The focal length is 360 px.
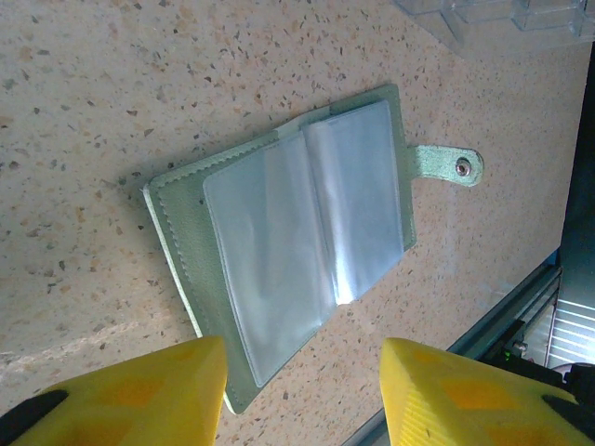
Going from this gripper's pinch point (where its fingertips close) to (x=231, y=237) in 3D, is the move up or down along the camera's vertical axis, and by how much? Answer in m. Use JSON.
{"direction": "up", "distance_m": 0.029}

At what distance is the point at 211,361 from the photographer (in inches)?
3.17

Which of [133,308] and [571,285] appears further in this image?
[571,285]

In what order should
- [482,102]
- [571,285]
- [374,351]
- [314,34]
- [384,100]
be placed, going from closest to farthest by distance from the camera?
[314,34] → [384,100] → [374,351] → [482,102] → [571,285]

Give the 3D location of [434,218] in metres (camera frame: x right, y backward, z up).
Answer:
(0.103, -0.271, 0.003)

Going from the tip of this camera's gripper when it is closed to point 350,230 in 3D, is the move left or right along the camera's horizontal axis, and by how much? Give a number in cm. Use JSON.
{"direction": "right", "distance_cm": 2.5}

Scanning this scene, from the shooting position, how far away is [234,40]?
137 millimetres

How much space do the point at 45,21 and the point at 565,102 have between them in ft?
1.895

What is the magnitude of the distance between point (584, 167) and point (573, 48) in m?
0.214

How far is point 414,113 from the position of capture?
0.754ft

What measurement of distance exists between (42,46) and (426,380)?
126 mm

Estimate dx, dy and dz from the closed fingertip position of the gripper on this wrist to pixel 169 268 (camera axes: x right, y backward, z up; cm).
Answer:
(-4.8, -4.0, 1.7)

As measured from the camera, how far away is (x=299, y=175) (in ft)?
0.513

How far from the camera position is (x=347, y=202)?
17.7cm

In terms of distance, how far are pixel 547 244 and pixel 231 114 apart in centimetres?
56.0

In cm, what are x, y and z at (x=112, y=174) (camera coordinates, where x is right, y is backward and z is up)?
(-6.0, -11.5, 1.5)

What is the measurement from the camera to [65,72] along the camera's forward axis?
4.04 inches

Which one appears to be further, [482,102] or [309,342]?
[482,102]

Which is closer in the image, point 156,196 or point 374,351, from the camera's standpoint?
point 156,196

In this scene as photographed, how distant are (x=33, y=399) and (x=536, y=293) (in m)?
0.618

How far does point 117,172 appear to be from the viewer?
11.6 cm

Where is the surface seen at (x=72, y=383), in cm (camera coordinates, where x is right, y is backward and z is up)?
(-4.2, -6.6, -3.0)

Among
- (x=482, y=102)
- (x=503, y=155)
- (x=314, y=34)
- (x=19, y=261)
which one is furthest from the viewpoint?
(x=503, y=155)

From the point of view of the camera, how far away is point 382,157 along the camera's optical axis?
19.5cm

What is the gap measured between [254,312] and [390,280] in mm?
121

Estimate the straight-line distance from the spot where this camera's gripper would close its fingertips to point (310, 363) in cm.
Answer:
11.4

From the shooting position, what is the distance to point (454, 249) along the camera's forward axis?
305mm
